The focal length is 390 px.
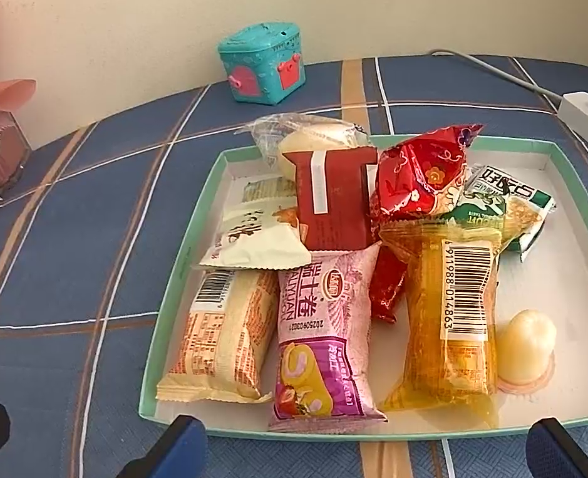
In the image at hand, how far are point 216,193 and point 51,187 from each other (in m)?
0.31

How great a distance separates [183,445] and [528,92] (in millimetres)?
485

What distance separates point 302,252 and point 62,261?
10.83 inches

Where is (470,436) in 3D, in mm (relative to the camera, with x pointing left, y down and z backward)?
(-84, 95, -155)

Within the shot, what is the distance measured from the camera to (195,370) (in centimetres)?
18.8

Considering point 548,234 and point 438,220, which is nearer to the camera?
point 438,220

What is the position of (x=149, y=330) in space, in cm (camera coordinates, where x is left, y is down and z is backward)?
(10.6, 6.2, -26.1)

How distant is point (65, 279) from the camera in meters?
0.32

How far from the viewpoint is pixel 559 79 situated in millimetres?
401

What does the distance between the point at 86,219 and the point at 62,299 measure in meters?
0.10

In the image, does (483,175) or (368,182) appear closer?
(368,182)

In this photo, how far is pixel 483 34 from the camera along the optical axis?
44.4 cm

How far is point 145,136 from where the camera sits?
0.46 meters

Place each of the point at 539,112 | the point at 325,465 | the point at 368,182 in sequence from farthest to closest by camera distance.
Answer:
the point at 539,112, the point at 368,182, the point at 325,465

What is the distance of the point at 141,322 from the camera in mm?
268

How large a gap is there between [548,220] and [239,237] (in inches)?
8.87

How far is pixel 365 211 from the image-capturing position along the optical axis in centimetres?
22.0

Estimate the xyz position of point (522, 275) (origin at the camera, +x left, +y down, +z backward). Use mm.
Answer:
(-150, 20, -222)

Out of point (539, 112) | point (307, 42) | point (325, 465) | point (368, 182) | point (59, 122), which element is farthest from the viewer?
point (59, 122)

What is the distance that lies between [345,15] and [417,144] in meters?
0.36

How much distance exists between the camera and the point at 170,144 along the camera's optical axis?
1.388ft

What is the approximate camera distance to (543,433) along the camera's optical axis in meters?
0.07

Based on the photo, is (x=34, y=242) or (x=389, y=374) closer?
(x=389, y=374)
